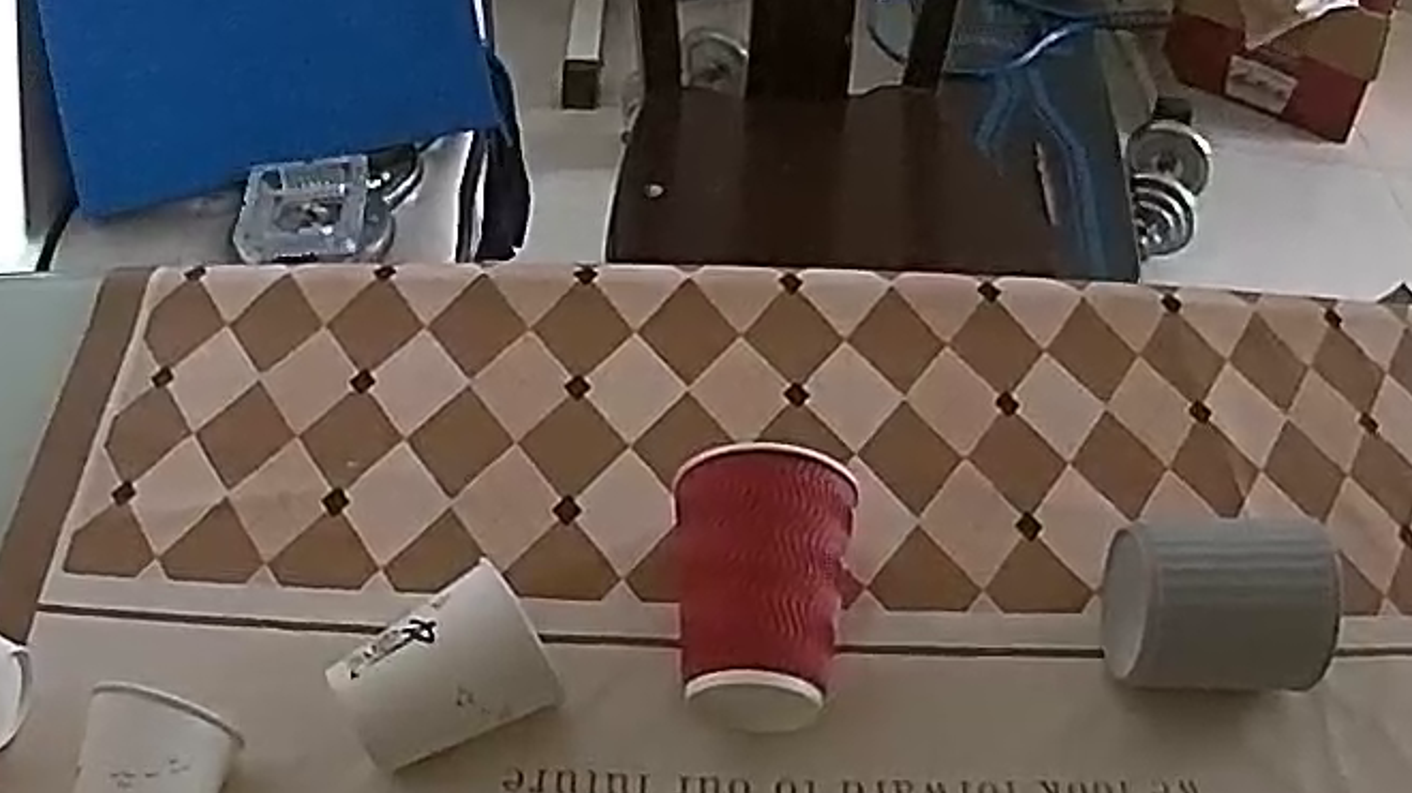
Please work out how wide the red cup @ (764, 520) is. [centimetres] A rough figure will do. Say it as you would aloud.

Eight centimetres.

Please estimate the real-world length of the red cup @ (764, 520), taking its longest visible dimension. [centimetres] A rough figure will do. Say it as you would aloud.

Thirteen centimetres.

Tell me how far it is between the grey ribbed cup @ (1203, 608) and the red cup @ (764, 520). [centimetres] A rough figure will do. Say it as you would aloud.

Twenty-one centimetres.

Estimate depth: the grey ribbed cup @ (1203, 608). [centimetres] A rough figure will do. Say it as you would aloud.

Fifty-five centimetres.

